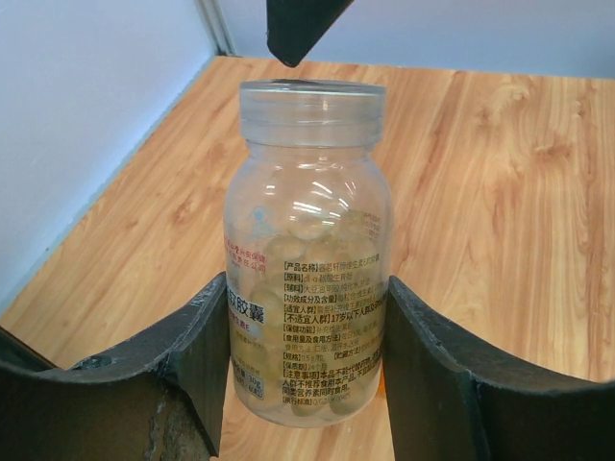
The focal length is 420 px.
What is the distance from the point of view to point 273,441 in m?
0.371

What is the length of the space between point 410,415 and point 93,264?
53.4cm

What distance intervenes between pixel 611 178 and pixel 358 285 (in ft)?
1.641

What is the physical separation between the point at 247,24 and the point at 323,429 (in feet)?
2.370

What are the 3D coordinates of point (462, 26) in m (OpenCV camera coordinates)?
(0.243, -0.319, 0.644)

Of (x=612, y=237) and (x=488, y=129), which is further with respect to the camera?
(x=488, y=129)

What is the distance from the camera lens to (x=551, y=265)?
42.0 cm

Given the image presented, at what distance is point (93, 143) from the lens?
62.8 centimetres

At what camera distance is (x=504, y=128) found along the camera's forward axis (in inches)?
21.59

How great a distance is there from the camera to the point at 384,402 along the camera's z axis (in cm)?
37.2

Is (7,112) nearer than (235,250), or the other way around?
(235,250)

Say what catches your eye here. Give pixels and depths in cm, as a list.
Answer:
- bottle (307,254): 10.1 cm

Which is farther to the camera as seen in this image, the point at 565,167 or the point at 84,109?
the point at 84,109

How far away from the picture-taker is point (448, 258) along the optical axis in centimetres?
44.8

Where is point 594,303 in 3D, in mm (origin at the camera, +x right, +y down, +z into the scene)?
(274, 70, 388)

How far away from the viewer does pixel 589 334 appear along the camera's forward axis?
14.70 inches

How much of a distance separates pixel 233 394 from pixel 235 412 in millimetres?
18

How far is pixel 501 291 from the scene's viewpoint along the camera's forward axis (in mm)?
414
